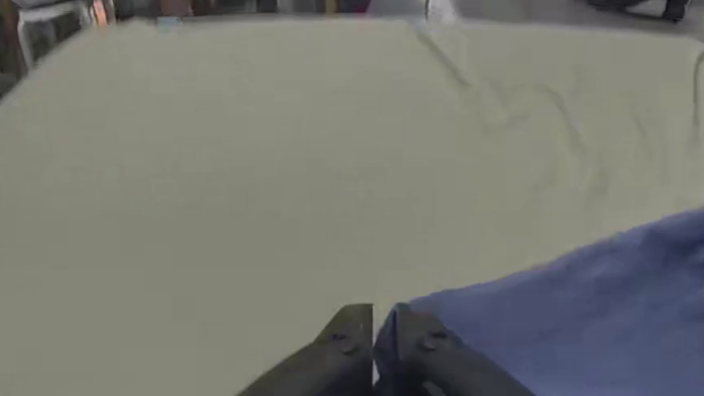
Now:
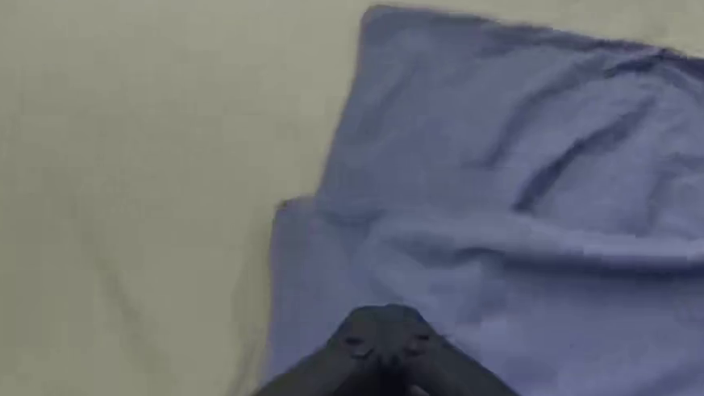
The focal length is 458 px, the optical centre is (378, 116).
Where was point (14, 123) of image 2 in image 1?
[53, 395]
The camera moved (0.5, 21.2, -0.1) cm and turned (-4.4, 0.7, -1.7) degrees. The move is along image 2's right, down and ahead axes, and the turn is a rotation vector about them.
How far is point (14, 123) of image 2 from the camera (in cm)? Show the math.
Match in image 1: (53, 395)
Lens distortion: too large to triangulate
Estimated depth ~ 30.6 cm
